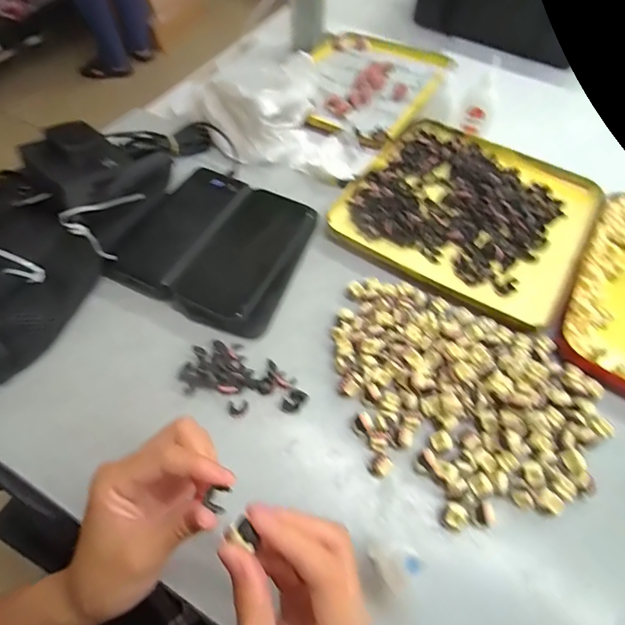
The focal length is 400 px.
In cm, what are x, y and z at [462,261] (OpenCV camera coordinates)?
(15.3, -5.2, 41.2)

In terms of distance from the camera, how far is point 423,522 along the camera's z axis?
0.29 m

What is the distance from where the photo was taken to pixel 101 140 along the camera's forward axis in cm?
39.4

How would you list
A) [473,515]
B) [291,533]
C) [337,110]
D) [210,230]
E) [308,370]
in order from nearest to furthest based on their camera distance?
[291,533], [473,515], [308,370], [210,230], [337,110]

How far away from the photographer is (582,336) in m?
0.36

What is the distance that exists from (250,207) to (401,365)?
0.23 meters

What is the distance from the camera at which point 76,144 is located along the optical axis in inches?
14.89

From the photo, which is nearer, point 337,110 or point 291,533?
point 291,533

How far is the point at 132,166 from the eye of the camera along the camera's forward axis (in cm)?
39.7

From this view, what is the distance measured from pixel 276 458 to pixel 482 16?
75.0 cm

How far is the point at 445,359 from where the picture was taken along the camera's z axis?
343mm

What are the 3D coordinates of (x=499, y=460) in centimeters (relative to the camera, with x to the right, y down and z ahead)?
(14.0, 11.1, 30.4)

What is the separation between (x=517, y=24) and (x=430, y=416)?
66.9cm

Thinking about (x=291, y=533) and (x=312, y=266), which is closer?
(x=291, y=533)

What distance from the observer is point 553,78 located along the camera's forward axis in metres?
0.63

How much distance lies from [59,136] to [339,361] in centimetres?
33.0

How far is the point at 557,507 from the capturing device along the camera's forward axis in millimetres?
285

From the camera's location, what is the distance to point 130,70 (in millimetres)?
2042

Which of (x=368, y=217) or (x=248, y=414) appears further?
(x=368, y=217)

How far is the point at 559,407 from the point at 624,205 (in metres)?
0.27

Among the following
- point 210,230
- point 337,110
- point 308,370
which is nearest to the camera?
point 308,370

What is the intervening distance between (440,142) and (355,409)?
366mm

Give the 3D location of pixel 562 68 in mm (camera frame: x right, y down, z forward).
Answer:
(395, -384, 639)
